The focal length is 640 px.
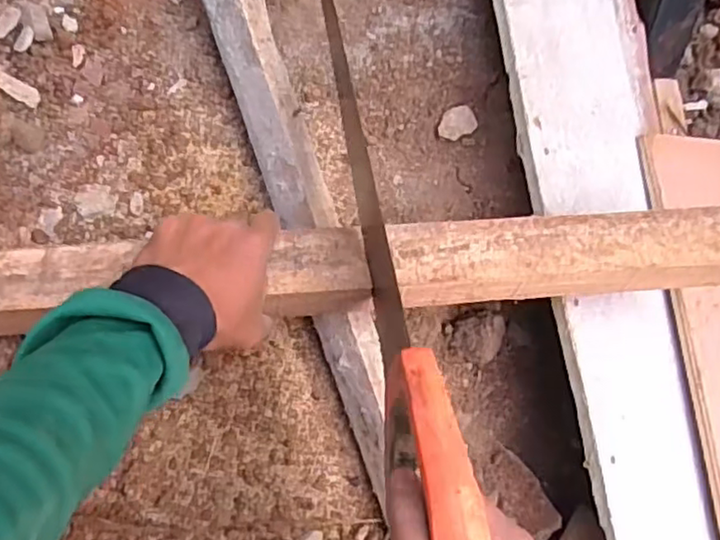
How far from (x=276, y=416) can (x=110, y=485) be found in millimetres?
141

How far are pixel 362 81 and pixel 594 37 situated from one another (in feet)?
0.772

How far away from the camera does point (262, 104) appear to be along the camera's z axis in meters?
0.517

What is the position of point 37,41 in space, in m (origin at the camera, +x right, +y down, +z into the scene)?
(-0.267, -0.189, 0.509)

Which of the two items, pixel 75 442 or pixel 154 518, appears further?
pixel 154 518

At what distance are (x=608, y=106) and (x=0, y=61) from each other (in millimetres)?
557

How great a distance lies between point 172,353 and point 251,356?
175 millimetres

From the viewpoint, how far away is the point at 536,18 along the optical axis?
0.596 meters

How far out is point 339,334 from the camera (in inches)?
21.05

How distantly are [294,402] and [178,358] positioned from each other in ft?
0.657

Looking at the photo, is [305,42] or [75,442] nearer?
[75,442]

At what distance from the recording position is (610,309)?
614 millimetres

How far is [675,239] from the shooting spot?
533 millimetres

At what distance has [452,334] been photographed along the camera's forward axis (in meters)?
0.631

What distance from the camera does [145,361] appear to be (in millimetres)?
347

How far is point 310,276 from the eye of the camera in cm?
46.5

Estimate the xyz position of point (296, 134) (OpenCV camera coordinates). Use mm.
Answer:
(-53, -111, 522)

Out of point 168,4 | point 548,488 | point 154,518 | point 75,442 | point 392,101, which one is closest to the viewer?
point 75,442

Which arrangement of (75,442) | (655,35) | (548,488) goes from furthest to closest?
(655,35), (548,488), (75,442)

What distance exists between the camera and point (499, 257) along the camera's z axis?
19.63 inches

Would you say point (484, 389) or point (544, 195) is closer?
point (544, 195)

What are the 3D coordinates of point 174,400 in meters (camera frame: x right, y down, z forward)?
(-0.151, 0.106, 0.509)

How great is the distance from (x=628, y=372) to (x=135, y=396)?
45.8 centimetres
